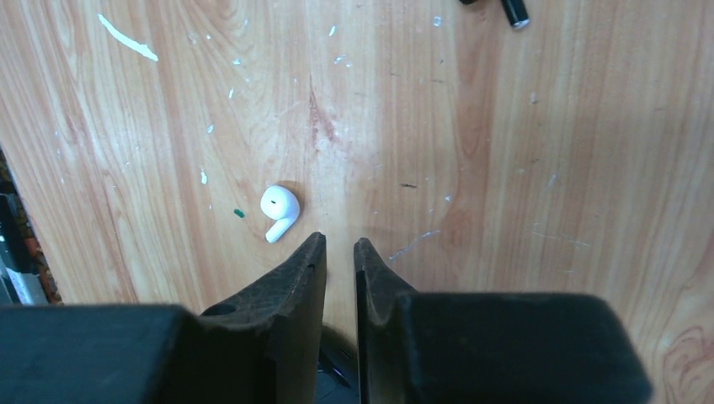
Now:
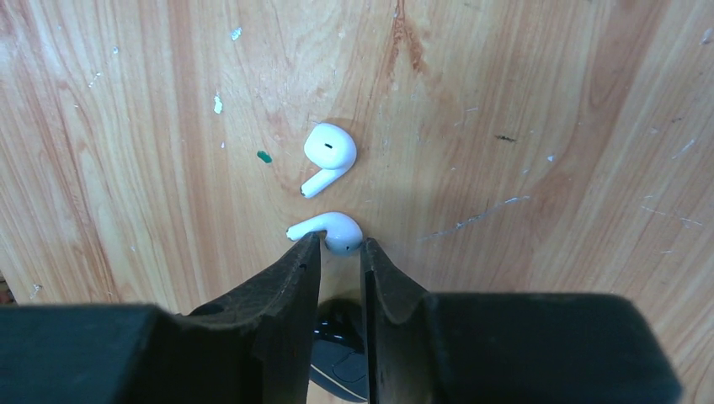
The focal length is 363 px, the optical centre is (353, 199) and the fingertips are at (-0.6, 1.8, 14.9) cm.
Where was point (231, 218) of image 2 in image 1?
[222, 262]
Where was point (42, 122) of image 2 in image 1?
[94, 199]
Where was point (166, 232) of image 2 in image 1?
[177, 276]
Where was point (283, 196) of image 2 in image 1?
[256, 242]
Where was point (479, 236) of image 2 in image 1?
[409, 266]
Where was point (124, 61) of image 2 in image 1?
[142, 153]
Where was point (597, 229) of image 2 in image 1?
[503, 255]
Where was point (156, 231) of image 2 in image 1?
[170, 275]
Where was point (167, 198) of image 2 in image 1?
[177, 249]
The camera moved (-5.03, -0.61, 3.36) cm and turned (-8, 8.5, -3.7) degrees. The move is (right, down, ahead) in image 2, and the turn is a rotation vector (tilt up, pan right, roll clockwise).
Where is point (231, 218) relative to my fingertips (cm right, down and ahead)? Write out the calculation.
In image 1: (222, 262)
Lens distortion: small
With the camera's turn undone = (222, 262) rotated by (8, -8.5, 3.7) degrees = (157, 202)
Parallax in x = 157 − 231 = -74 px
Pixels from centre = 157 − 353 = -196 px
Depth = (focal length × move right − pixels from centre × move ahead) / parallax = (363 × (-5.03) − (-196) × 3.36) / (-74) = (-1825.89 − (-658.56)) / (-74) = -1167.33 / (-74) = 15.8 cm
Right of the camera = (x − centre x) × depth / focal length = (231 − 353) × 15.8 / 363 = -5.3 cm
Down from the camera = (y − centre y) × depth / focal length = (218 − 199) × 15.8 / 363 = 0.8 cm
Offset = (right, down, depth) − fingertips = (-5.3, 0.8, 15.8) − (-0.6, 1.8, 14.9) = (-4.7, -1.0, 0.9) cm
Would the fingertips close on that exact spot? maybe
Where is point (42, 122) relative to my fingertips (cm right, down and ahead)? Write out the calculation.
In image 1: (94, 199)
Lens distortion: small
With the camera's turn undone = (94, 199) rotated by (8, -8.5, 3.7) degrees = (0, 123)
Parallax in x = 0 − 42 = -42 px
Pixels from centre = 0 − 353 = -353 px
Depth = (focal length × move right − pixels from centre × move ahead) / parallax = (363 × (-5.03) − (-353) × 3.36) / (-42) = (-1825.89 − (-1186.08)) / (-42) = -639.81 / (-42) = 15.2 cm
Right of the camera ≈ -13.2 cm
Down from the camera ≈ -3.3 cm
Offset = (right, down, depth) − fingertips = (-13.2, -3.3, 15.2) − (-0.6, 1.8, 14.9) = (-12.6, -5.1, 0.3) cm
Would the fingertips close on that exact spot? no
